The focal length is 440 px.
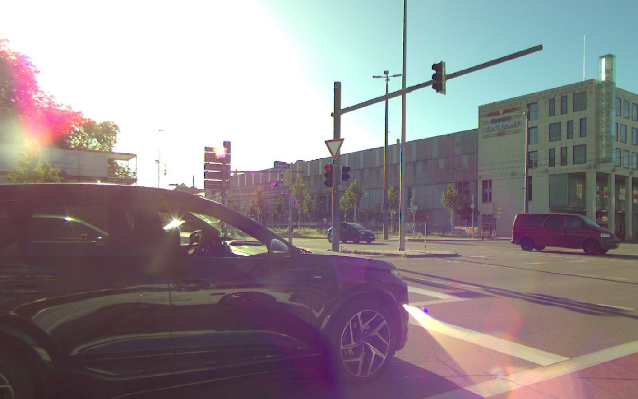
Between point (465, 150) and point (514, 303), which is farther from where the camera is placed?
point (465, 150)

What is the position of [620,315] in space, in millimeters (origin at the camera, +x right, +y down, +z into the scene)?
(4663, 1727, 6876)

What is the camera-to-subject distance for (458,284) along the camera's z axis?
962 cm

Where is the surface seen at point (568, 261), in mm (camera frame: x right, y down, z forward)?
(8724, 2097, 15597)

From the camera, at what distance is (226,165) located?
3329cm

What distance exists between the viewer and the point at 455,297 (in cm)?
806

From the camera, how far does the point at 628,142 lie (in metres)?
67.0

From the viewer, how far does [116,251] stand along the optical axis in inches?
113

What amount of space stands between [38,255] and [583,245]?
24.2 m

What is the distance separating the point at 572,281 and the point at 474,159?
68.4 meters

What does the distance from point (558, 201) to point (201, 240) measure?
6876 cm

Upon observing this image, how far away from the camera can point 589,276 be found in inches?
449

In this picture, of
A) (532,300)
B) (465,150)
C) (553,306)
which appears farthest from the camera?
(465,150)

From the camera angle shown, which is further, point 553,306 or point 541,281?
point 541,281

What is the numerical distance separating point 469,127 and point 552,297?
2854 inches

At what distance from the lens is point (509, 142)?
7007cm

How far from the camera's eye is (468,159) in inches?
2994

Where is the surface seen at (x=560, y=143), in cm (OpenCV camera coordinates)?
(3429, -760, 6393)

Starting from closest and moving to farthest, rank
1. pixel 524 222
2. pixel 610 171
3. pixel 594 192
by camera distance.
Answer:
pixel 524 222 < pixel 610 171 < pixel 594 192

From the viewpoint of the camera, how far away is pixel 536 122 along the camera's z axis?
6676cm

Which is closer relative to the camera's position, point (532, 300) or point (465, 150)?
point (532, 300)

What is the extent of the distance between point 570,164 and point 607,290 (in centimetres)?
6117

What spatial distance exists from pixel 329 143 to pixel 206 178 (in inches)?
724
